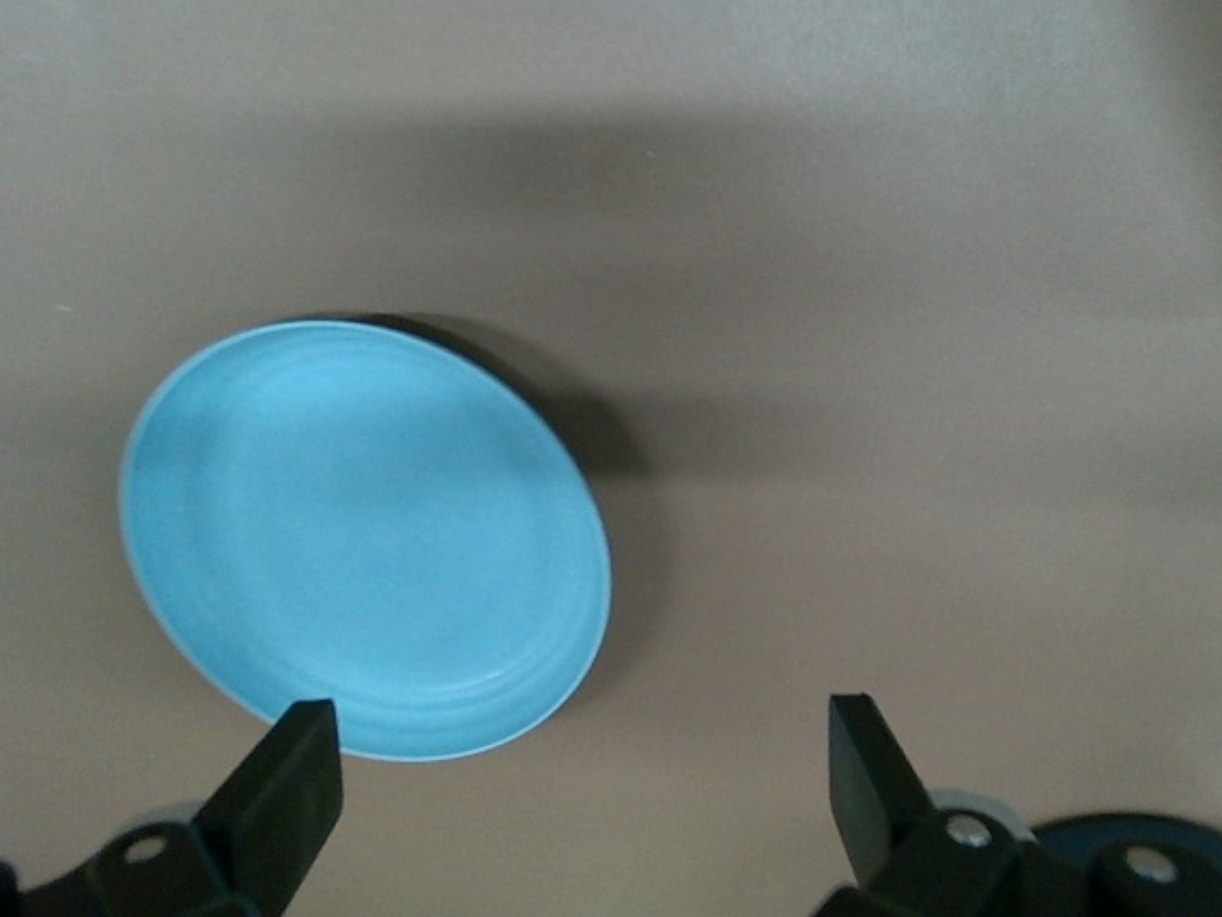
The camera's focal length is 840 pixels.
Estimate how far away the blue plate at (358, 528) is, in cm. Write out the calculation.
Real size ≈ 20.5 cm
Opposite edges: (130, 443), (602, 632)
Apparent size = sqrt((602 - 130)^2 + (632 - 443)^2) = 508 px
Depth = focal length * real size / apparent size = 840 * 20.5 / 508 = 33.9 cm
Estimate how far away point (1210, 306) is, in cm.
28.0
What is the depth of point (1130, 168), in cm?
26.8
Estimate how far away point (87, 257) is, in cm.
32.4
